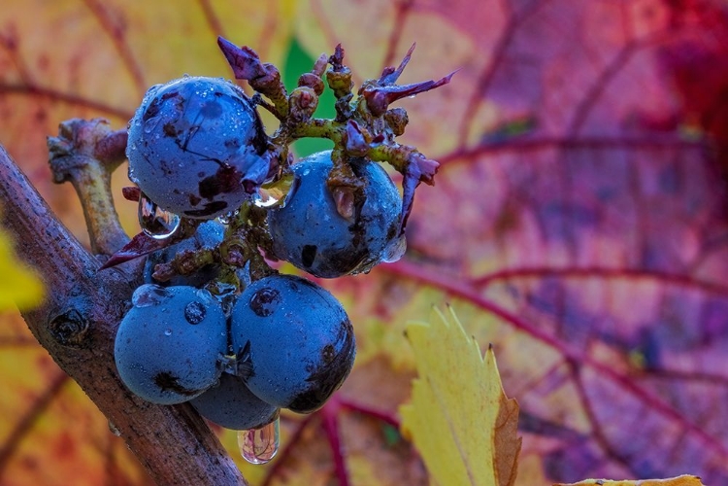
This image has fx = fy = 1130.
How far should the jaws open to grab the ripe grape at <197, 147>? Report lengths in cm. Maybe 1.2 cm.
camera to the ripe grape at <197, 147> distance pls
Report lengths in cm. The ripe grape at <197, 147> sits about 9.4 cm away.
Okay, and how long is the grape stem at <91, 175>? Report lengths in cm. It measures roughly 1.5 cm.
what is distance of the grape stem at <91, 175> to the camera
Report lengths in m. Roughly 0.119 m.
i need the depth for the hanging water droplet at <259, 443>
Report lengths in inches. It's roughly 4.7 in from the lens.
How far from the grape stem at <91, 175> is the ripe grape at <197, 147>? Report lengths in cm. About 2.8 cm apart.
